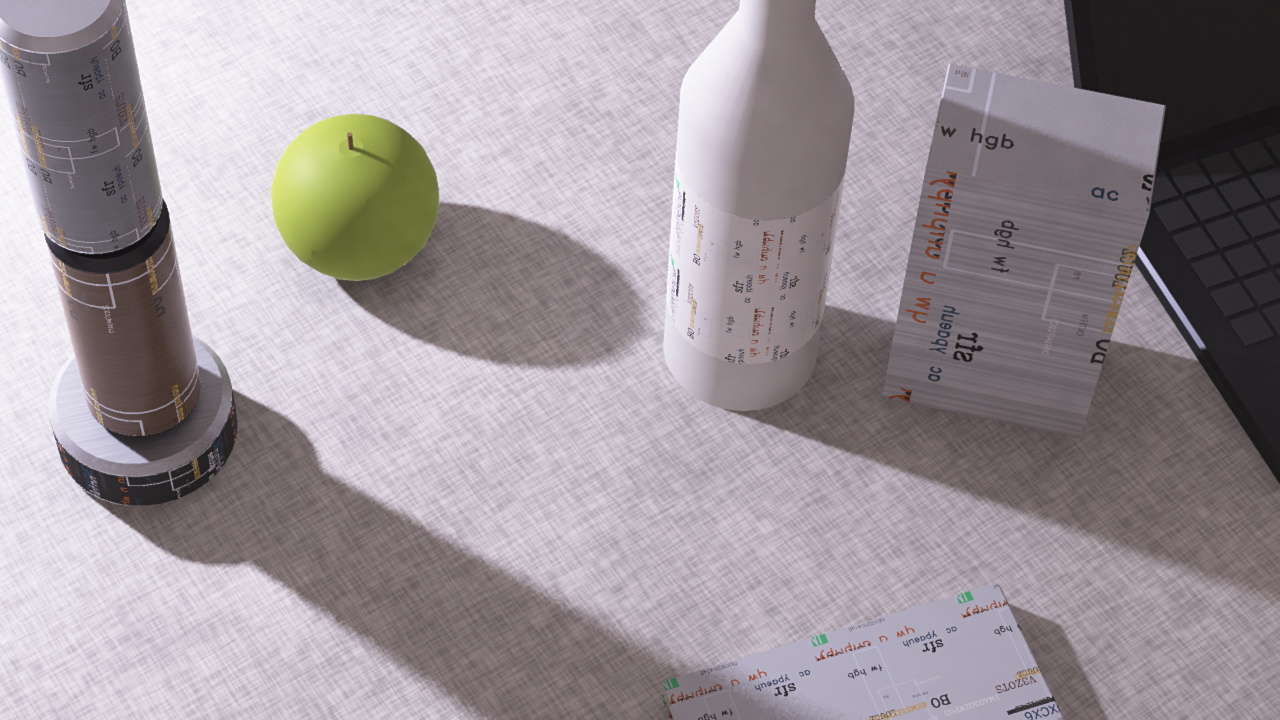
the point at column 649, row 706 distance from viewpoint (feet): 3.8
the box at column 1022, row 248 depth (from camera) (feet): 3.8
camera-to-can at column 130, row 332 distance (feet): 3.7
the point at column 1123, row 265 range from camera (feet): 3.8
